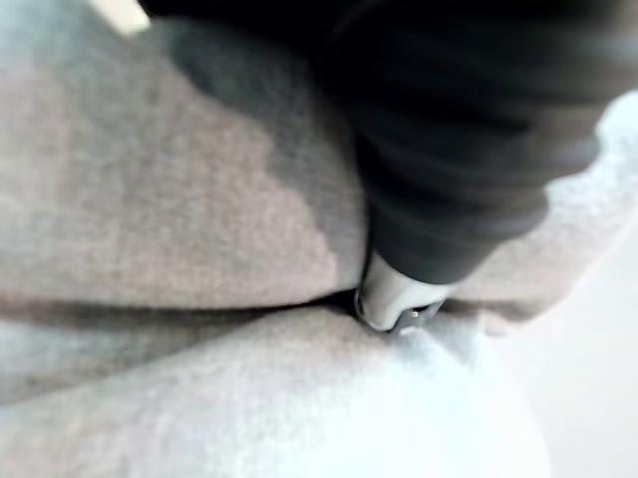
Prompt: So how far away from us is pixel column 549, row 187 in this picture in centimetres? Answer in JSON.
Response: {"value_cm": 7.3}

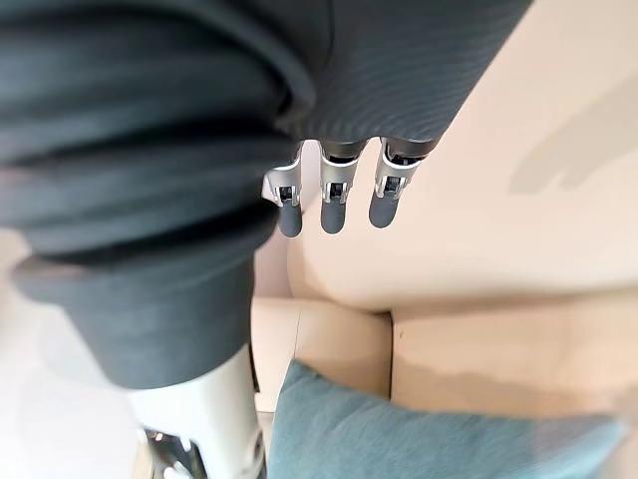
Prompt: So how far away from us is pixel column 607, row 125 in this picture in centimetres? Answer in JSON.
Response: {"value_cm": 14.5}

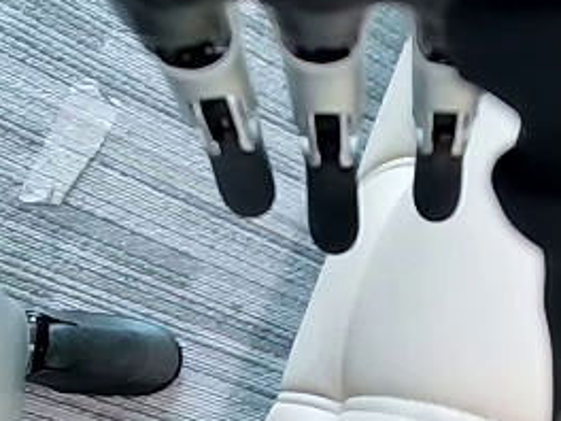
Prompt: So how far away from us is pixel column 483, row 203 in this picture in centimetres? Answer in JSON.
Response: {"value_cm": 33.1}

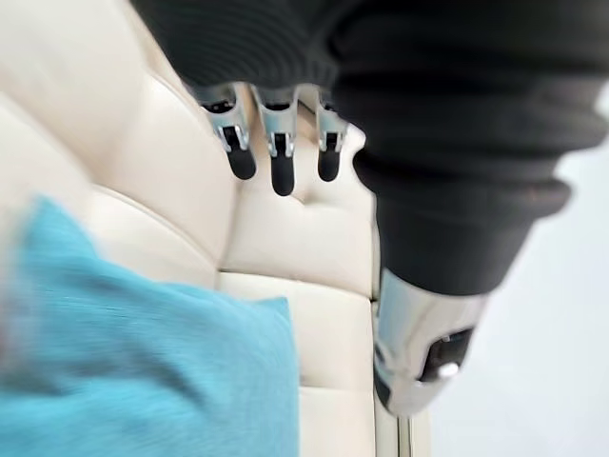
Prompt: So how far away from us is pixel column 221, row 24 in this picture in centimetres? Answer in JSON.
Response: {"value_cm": 6.5}

